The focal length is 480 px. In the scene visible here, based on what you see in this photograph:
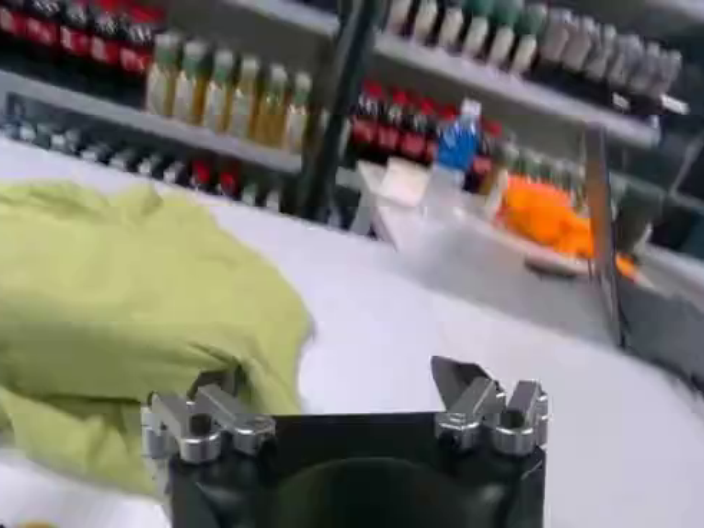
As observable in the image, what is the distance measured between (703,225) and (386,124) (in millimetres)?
2021

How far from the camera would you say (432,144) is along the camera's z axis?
4.410ft

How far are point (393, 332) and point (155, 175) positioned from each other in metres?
1.080

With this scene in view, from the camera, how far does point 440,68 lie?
4.209 feet

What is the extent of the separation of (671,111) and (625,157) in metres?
0.172

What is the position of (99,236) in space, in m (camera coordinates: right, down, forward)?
(-0.205, -0.023, 0.374)

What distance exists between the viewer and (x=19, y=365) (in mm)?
230

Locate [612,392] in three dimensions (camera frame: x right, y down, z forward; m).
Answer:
(0.243, 0.120, 0.450)

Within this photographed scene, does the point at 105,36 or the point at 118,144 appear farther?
the point at 118,144

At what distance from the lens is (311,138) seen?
123.2cm

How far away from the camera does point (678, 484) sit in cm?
34.8

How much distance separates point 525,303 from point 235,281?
38.2 cm

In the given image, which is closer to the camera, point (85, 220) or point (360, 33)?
point (85, 220)

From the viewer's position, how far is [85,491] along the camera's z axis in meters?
0.193

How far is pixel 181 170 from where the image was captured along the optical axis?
4.493 feet

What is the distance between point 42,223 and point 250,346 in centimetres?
20.8

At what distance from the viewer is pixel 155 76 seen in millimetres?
1185

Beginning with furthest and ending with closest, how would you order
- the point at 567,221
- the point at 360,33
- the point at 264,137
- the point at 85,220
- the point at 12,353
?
1. the point at 264,137
2. the point at 360,33
3. the point at 567,221
4. the point at 85,220
5. the point at 12,353

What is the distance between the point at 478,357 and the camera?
1.406 ft

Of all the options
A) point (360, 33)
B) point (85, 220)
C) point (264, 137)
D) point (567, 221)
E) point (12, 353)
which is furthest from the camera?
point (264, 137)

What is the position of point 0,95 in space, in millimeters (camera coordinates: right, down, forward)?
(-1054, -505, 1369)

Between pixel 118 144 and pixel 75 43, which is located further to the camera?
pixel 118 144

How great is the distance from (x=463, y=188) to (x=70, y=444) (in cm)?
133.2
